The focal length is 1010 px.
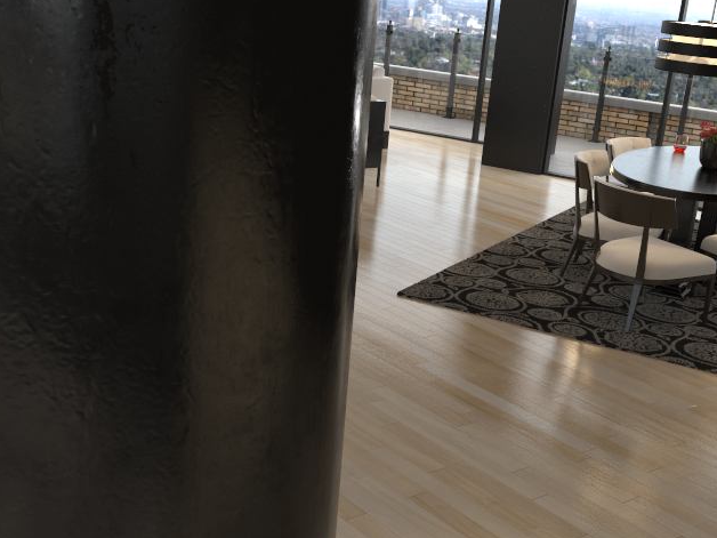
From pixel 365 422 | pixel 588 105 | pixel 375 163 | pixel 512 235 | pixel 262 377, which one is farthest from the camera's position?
pixel 588 105

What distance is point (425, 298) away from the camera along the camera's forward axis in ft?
19.7

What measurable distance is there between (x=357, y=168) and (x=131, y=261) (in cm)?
30

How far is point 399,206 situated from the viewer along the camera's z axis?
8400 mm

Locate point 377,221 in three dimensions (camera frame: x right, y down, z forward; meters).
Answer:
(0.15, -0.37, 7.85)

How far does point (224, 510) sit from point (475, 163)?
9628 mm

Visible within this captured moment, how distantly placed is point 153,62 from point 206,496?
0.49 meters

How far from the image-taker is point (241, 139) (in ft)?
3.43

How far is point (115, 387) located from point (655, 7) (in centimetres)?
929

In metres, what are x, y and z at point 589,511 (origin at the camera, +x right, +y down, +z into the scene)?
(0.87, 0.91, 3.71)

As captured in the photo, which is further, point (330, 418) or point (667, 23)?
point (667, 23)

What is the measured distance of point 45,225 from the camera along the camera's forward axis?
1010 millimetres

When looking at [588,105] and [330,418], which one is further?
[588,105]

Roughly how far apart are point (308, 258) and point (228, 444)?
0.23 meters

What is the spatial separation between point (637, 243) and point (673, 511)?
2.47 metres

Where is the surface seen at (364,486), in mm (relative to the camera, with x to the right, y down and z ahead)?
(24, 821, 3763)

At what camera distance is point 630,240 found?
6006 millimetres

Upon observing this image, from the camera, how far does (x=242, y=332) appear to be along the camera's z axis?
1108 mm

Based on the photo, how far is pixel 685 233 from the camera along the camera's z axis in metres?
6.32

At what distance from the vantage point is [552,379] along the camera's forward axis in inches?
195

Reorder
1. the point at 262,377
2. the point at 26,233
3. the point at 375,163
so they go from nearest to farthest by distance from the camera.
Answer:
the point at 26,233, the point at 262,377, the point at 375,163

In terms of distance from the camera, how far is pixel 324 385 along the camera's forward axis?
1225 mm
